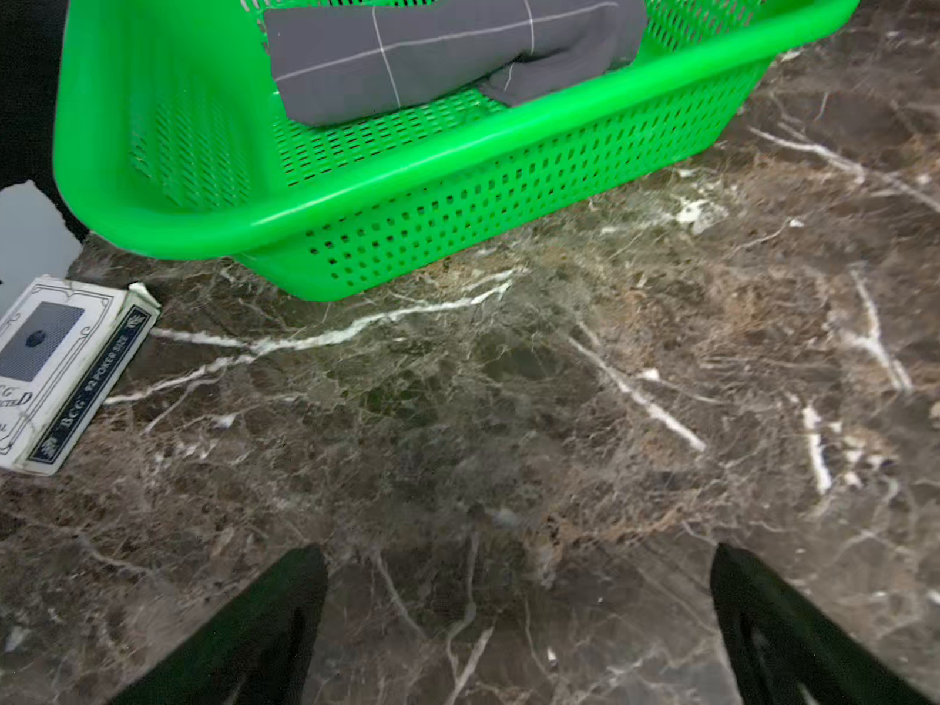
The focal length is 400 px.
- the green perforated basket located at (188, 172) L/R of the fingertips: Left.
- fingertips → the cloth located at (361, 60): 29.0 centimetres.
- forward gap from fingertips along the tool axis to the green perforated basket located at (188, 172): 15.2 centimetres.
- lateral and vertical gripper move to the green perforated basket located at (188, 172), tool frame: Left 16.9 centimetres; up 7.1 centimetres.
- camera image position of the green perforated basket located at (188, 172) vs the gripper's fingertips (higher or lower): Higher.
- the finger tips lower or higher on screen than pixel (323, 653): Higher.
